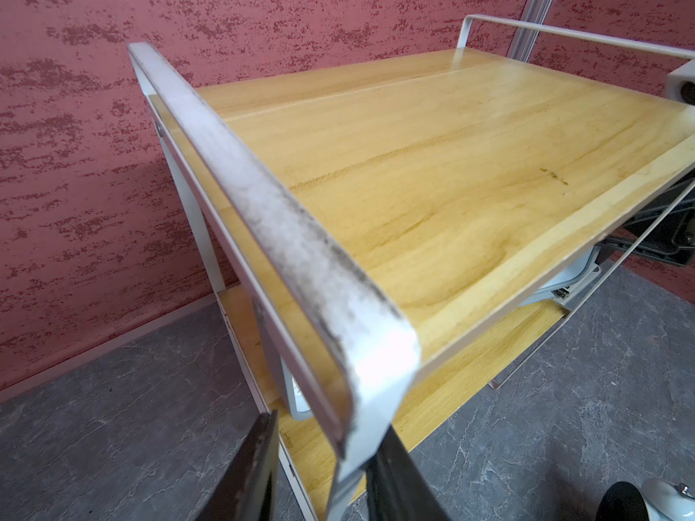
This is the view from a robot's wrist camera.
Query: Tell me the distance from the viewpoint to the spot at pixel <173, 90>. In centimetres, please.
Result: It's 10.8 cm away.
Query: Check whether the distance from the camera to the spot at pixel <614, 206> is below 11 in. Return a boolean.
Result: True
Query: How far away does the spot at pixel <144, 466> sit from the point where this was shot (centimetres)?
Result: Roughly 31.1 cm from the viewpoint.
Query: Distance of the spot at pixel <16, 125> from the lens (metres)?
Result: The depth is 0.239 m.
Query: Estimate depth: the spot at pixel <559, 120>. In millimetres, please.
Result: 181 mm.
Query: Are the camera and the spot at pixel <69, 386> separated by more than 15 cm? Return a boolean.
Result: True
